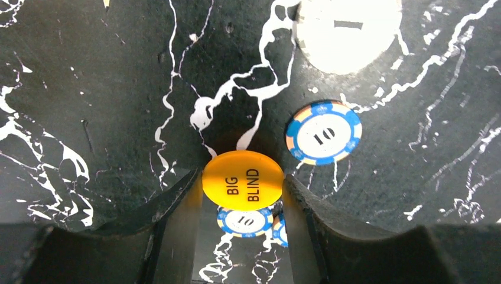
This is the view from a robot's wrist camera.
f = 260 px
As the crow flies, the yellow big blind button at (242, 176) to the blue-white chip at (324, 128) is 52mm.
The distance from the camera to the blue-white chip at (324, 128) is 134mm.
The depth of the yellow big blind button at (242, 176) is 145mm.
To fit around the yellow big blind button at (242, 176), the fingers should spread 46mm.
The blue-white chip at (324, 128) is roughly 39mm across.
